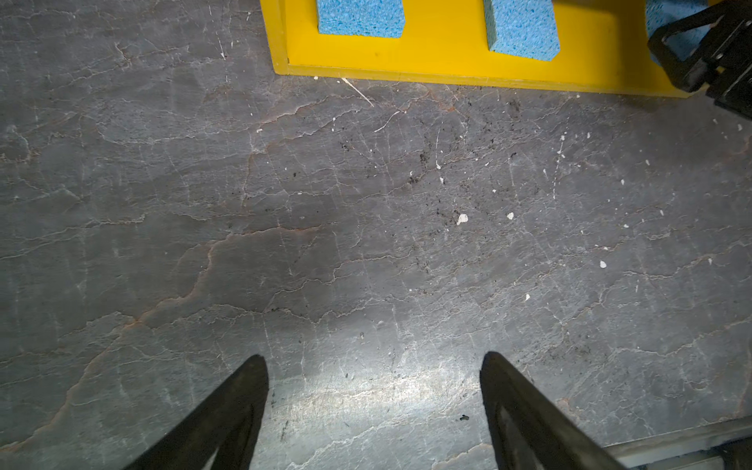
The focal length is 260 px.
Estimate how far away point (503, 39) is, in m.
0.26
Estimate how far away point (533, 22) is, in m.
0.27
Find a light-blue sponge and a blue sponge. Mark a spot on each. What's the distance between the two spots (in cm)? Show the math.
Light-blue sponge: pixel (685, 41), depth ≈ 23.5 cm
Blue sponge: pixel (346, 17), depth ≈ 22.0 cm
Difference across the image ≈ 30.4 cm
Depth difference = 23.5 - 22.0 = 1.5 cm
Distance = √(difference across the image² + depth difference²) = √(30.4² + 1.5²) = 30.4 cm
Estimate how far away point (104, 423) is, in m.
0.16
